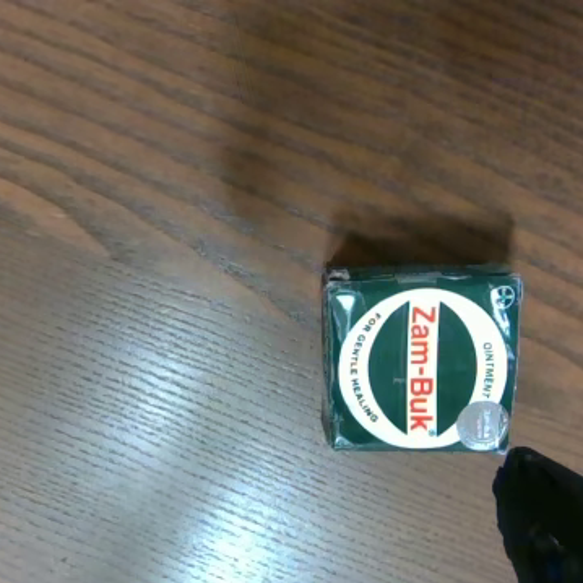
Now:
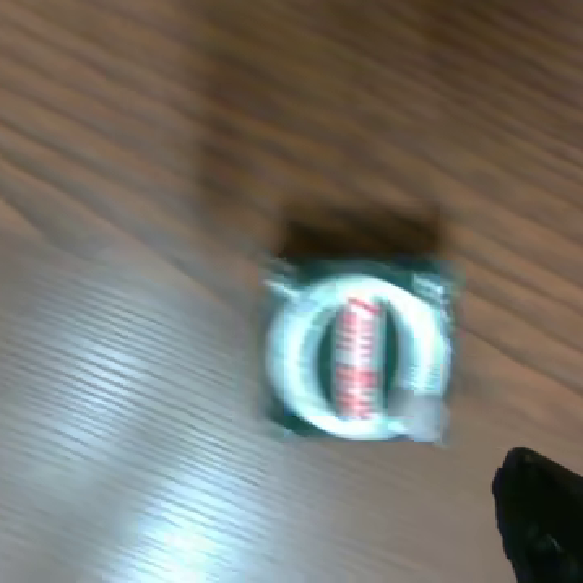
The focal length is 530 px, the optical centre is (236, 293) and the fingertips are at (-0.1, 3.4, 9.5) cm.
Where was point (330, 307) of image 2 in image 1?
[384, 315]
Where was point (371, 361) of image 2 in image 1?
[424, 368]
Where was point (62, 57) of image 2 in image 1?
[124, 80]
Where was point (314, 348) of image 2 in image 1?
[367, 356]
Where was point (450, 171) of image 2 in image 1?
[513, 176]
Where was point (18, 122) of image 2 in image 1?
[85, 144]
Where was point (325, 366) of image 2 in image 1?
[379, 374]
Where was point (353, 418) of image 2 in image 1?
[409, 426]
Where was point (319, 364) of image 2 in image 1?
[372, 372]
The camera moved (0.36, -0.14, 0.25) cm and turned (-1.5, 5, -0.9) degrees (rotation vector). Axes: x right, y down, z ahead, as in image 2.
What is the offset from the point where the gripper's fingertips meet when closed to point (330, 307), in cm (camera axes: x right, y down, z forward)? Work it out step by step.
Same point in image 1: (384, 315)
Lens distortion: small
Corrected for the turn = (384, 315) rotated by (1.5, -5, 0.9) degrees = (335, 303)
Disparity in x = 335 - 330 = 5 px, too small to triangulate
Estimated depth ~ 17.6 cm
Right of the camera = (x - centre x) * depth / focal length = (330 - 236) * 17.6 / 530 = 3.1 cm
Down from the camera = (y - centre y) * depth / focal length = (307 - 293) * 17.6 / 530 = 0.5 cm
Offset = (right, down, depth) - fingertips = (3.1, 0.5, 17.6) - (-0.1, 3.4, 9.5) = (3.2, -2.9, 8.1) cm
Is that point where the fingertips would close? no
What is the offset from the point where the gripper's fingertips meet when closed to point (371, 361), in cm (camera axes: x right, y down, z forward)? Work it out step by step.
Same point in image 1: (424, 368)
Lens distortion: small
Corrected for the turn = (424, 368) rotated by (1.5, -5, 0.9) degrees = (372, 355)
Disparity in y = 355 - 361 = -6 px, too small to triangulate
Estimated depth ~ 18.0 cm
Right of the camera = (x - centre x) * depth / focal length = (371 - 236) * 18.0 / 530 = 4.6 cm
Down from the camera = (y - centre y) * depth / focal length = (361 - 293) * 18.0 / 530 = 2.3 cm
Offset = (right, down, depth) - fingertips = (4.6, 2.3, 18.0) - (-0.1, 3.4, 9.5) = (4.7, -1.1, 8.5) cm
Is that point where the fingertips would close? no
